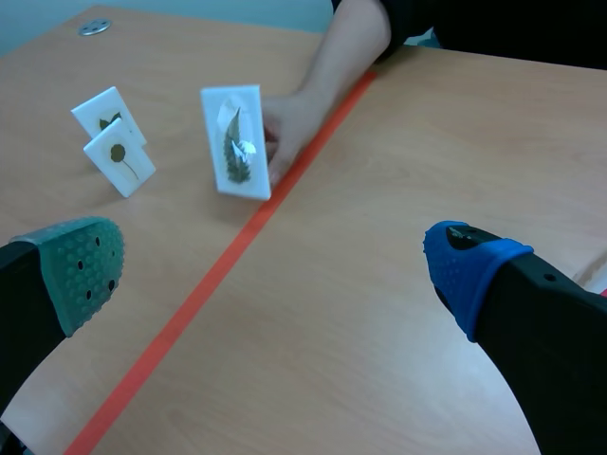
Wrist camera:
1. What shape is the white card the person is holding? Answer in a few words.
An upright rectangle
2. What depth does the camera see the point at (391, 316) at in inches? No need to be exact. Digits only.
13
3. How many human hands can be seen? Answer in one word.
One
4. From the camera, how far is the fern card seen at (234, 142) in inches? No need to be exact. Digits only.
15
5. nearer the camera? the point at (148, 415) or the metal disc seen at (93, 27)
point at (148, 415)
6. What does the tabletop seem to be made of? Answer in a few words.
Wood or wood-look laminate
